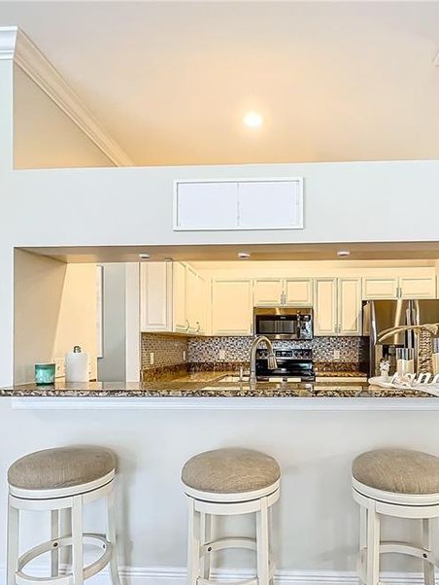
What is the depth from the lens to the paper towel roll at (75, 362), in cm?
245.3
